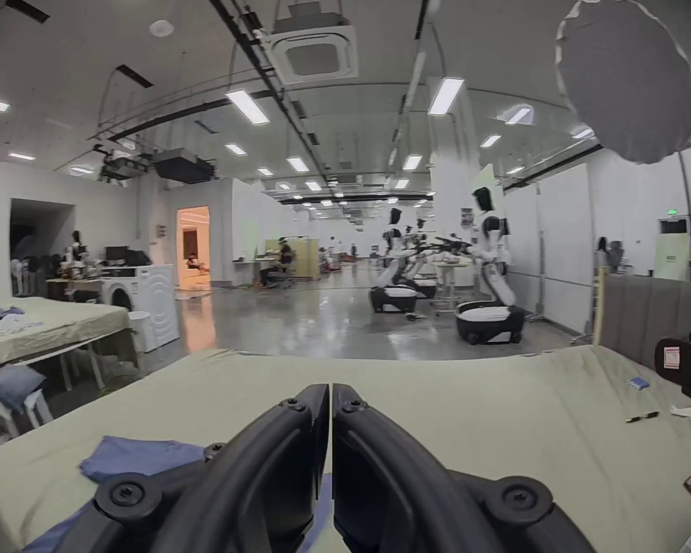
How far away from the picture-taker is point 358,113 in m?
6.77

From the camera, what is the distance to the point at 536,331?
2609 millimetres

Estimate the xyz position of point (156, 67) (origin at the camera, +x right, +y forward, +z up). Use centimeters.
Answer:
(-397.9, 369.6, 448.7)

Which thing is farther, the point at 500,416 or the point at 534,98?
the point at 534,98

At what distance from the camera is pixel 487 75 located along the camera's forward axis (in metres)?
4.80

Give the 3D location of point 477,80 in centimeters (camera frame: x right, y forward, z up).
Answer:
(334.4, 509.5, 478.1)

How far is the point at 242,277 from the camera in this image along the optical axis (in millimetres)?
7224

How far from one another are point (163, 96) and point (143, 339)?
20.638ft

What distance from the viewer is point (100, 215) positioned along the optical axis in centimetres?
487.8

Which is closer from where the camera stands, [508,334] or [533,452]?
[533,452]

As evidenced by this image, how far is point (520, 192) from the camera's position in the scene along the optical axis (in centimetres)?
330.8

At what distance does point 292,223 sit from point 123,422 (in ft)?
25.90

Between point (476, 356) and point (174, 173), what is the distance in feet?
24.25

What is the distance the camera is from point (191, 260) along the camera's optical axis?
281.77 inches

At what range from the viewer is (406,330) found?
10.421 ft

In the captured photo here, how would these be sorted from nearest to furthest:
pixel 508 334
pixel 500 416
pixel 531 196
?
1. pixel 500 416
2. pixel 508 334
3. pixel 531 196

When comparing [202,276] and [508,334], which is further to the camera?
[202,276]

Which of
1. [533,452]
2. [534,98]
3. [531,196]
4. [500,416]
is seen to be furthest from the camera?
[534,98]

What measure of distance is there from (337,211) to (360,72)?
3994 millimetres

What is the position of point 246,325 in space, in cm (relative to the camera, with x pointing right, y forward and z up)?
(-133.0, 348.4, -67.2)

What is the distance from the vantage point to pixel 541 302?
297.9 centimetres

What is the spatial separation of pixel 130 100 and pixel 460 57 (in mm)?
8003

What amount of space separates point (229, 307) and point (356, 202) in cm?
495.0
